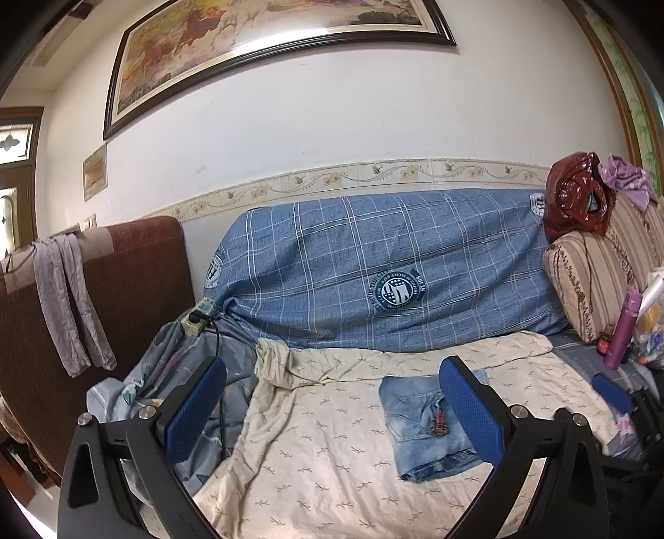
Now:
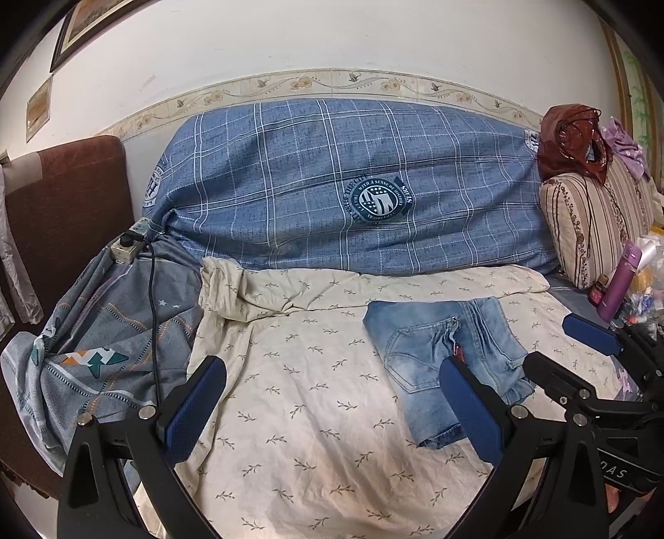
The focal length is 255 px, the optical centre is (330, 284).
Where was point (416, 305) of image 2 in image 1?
[416, 379]
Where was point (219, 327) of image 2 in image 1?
[270, 391]
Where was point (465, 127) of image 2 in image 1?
[471, 211]
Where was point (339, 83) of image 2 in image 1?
[364, 177]
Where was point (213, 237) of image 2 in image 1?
[266, 322]
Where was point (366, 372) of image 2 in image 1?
[375, 428]
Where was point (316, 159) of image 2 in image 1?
[345, 258]
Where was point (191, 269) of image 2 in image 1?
[249, 345]
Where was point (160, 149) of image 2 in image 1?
[216, 237]
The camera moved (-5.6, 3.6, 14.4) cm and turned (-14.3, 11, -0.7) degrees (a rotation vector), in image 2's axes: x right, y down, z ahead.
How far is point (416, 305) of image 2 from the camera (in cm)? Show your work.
Match in image 1: (416, 379)
Lens distortion: too large to triangulate
Estimated depth: about 36.4 cm
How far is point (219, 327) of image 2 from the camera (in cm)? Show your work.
Match in image 1: (270, 391)
Lens distortion: too large to triangulate
Estimated depth: about 41.1 cm
